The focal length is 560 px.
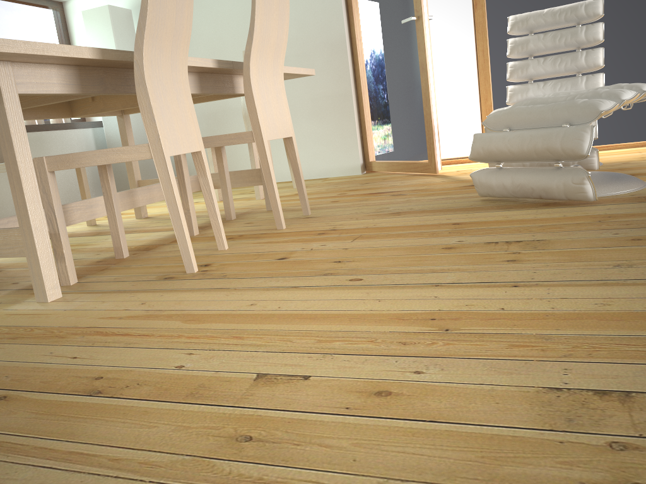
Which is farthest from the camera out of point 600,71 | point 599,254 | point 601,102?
point 600,71

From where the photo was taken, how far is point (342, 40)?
423cm

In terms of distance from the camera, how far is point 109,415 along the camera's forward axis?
928mm

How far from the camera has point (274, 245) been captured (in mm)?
2126

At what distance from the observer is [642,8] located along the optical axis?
3674mm

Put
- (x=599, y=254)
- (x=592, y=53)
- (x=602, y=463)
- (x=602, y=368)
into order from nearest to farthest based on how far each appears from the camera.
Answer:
(x=602, y=463), (x=602, y=368), (x=599, y=254), (x=592, y=53)

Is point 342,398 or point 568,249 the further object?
point 568,249

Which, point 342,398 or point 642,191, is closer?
point 342,398

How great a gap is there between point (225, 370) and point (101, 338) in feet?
1.42

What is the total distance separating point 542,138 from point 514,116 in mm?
258

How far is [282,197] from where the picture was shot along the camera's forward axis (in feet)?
11.7

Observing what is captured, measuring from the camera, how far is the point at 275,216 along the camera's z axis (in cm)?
244

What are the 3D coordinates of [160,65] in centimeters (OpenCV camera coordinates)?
(-54, -53, 185)

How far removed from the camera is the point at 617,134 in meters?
3.88

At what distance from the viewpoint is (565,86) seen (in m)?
3.40

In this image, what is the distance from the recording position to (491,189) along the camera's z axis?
2.42 meters

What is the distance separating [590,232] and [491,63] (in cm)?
266

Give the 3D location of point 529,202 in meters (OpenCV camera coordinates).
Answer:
(0.86, -0.09, 2.33)

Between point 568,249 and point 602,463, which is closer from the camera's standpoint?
point 602,463

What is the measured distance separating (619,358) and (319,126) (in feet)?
12.2

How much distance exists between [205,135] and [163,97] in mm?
3014

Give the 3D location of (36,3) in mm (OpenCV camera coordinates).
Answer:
(-2427, -1883, 4744)

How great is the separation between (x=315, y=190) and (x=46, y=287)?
7.27ft
